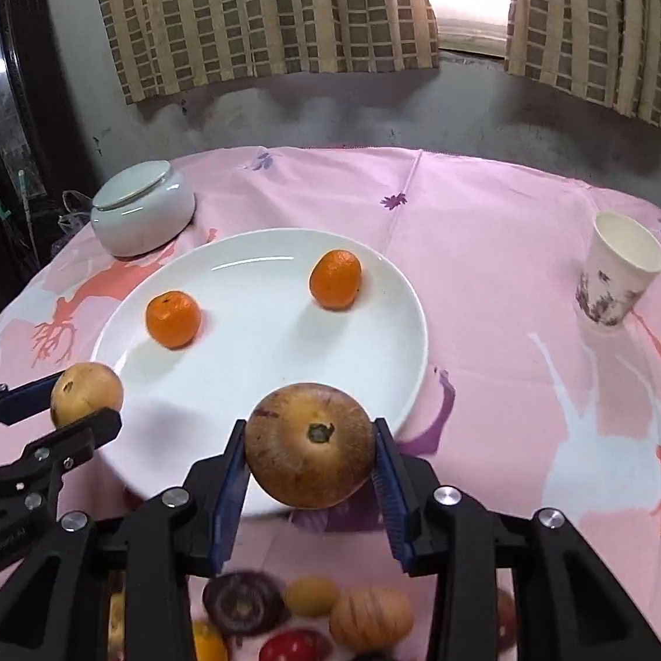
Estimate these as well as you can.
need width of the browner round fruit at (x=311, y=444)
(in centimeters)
4 centimeters

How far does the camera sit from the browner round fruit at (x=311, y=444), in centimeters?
10 centimeters

